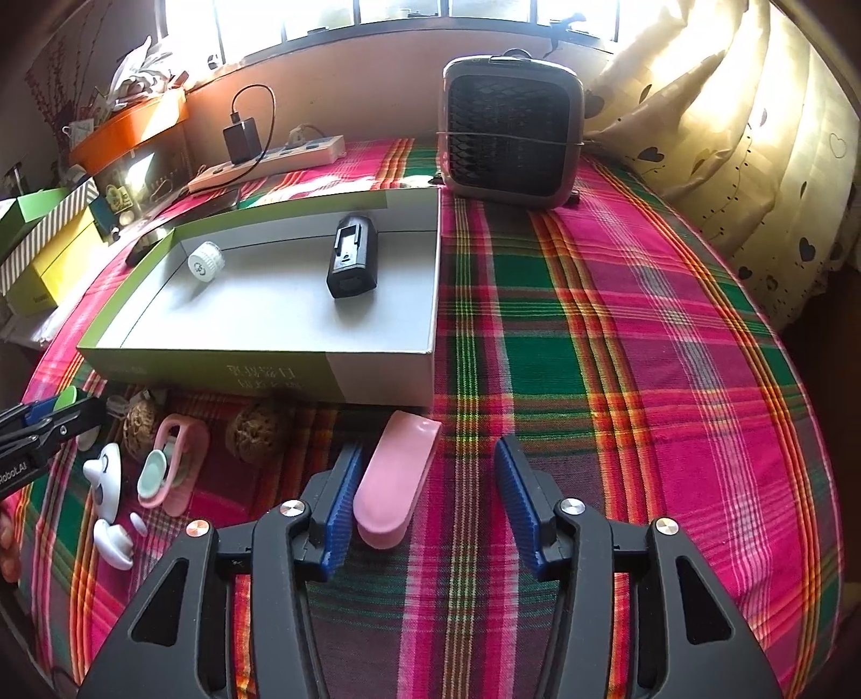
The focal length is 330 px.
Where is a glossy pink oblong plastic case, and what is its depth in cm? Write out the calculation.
Pixel: (396, 479)
Edge pixels: (365, 470), (422, 490)
Span in pixels = √((422 - 365)² + (490 - 470)²) = 60 px
Physical span ≈ 1.9 cm
Depth = focal length · physical span / span in pixels = 330 · 1.9 / 60 = 10.4 cm
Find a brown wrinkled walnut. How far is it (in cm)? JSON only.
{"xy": [253, 433], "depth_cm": 11.0}
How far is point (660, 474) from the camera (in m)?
0.114
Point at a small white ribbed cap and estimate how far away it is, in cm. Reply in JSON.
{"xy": [206, 262], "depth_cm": 19.4}
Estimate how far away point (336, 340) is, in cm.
16.5
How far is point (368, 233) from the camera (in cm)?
19.4
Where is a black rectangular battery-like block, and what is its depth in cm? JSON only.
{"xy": [353, 257], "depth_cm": 17.7}
